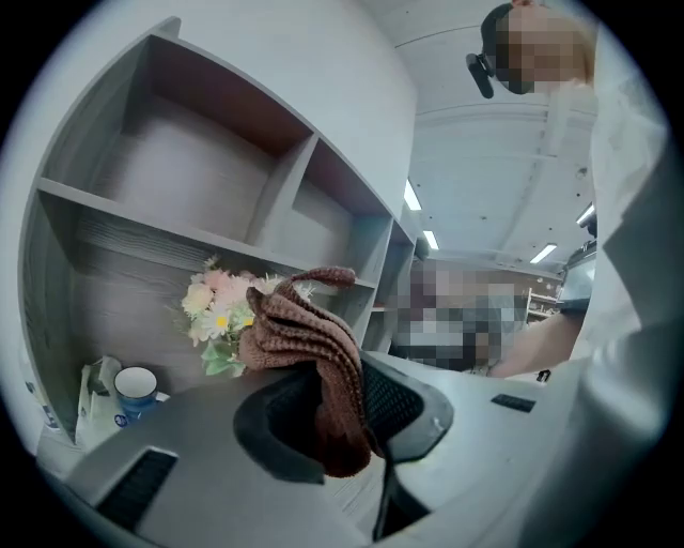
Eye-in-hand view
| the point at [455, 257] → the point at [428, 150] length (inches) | 148.0 |
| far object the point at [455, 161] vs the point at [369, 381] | point at [455, 161] |
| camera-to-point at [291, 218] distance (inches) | 13.9 |
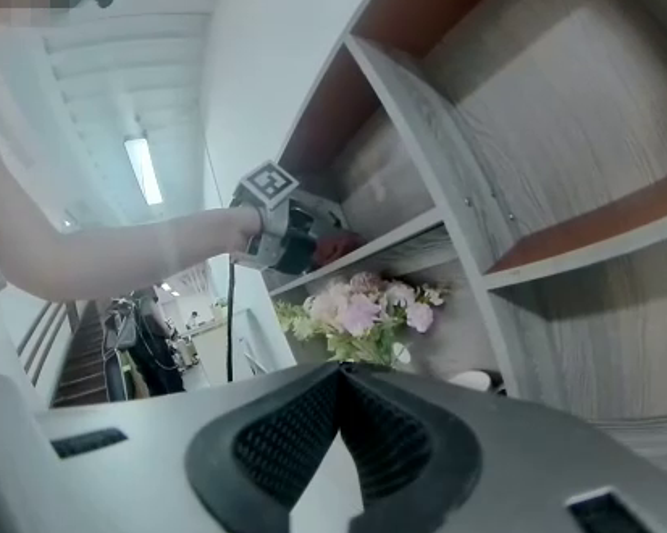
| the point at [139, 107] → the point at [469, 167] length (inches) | 99.6 |
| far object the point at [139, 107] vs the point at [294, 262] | point at [139, 107] |
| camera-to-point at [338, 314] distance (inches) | 17.0 |
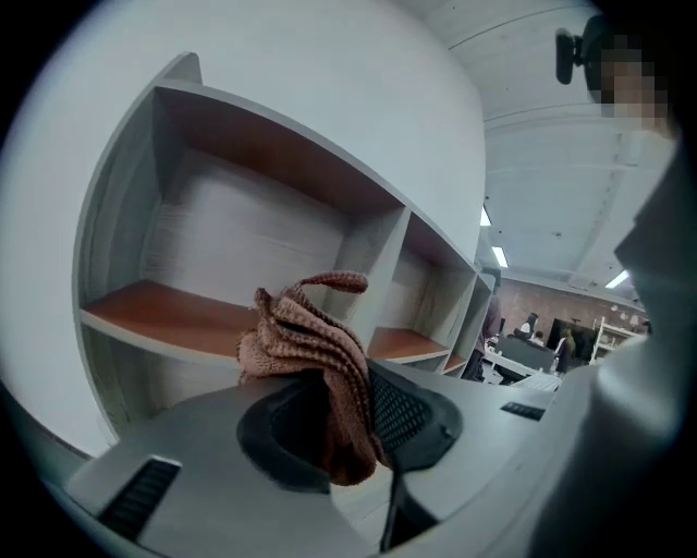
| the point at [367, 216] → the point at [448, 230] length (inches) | 15.7 |
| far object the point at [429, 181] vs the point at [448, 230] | point at [448, 230] |
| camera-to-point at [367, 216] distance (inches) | 10.0 |
